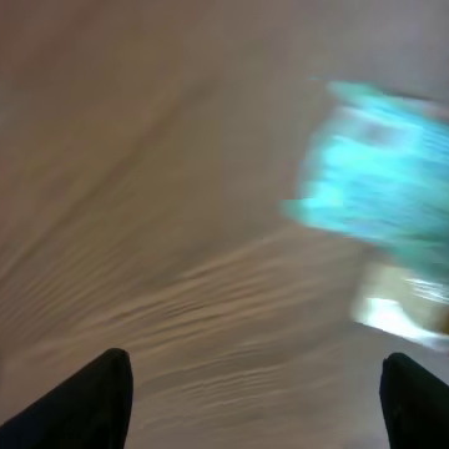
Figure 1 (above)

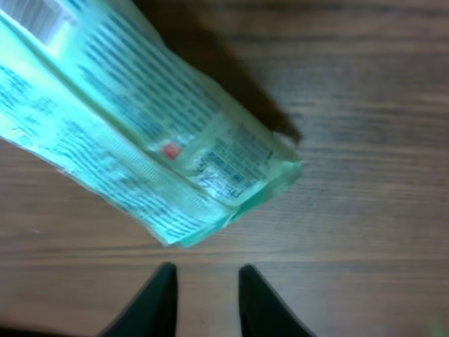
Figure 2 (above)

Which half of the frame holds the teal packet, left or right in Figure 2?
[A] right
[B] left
B
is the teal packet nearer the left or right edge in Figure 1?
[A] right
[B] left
A
